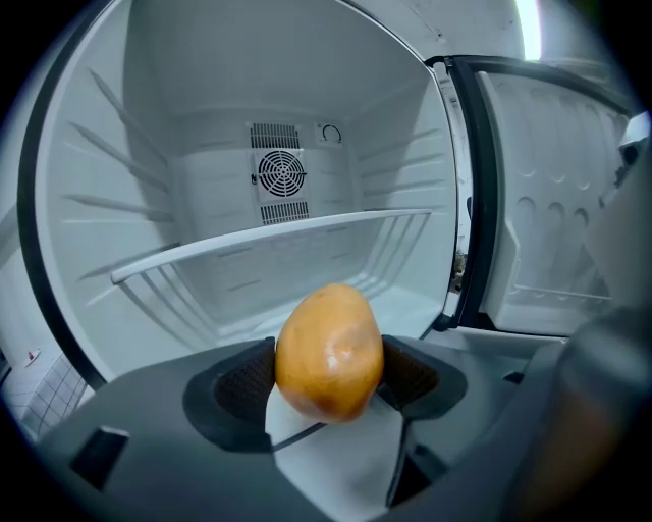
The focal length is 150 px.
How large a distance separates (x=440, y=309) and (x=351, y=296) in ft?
0.823

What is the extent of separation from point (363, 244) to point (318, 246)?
0.118m

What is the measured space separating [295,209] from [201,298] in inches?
8.60

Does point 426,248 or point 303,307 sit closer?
point 303,307

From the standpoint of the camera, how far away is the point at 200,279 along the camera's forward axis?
20.3 cm

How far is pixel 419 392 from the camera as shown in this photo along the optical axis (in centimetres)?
4.7

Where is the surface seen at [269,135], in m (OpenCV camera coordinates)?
(-0.099, -0.219, 0.212)

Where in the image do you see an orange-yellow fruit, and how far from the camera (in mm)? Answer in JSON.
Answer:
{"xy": [329, 351], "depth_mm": 63}

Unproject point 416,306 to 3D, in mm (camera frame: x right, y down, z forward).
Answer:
(165, 83, 255)

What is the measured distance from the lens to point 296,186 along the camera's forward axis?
0.845ft

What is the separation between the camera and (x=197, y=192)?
0.176m

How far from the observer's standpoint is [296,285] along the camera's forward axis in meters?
0.306

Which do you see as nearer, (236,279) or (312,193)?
(236,279)

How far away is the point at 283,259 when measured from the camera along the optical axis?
0.918 feet

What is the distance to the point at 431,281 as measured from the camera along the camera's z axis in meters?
0.248

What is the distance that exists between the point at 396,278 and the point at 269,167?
324 mm

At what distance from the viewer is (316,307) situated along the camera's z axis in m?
0.087

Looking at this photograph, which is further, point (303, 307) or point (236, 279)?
point (236, 279)
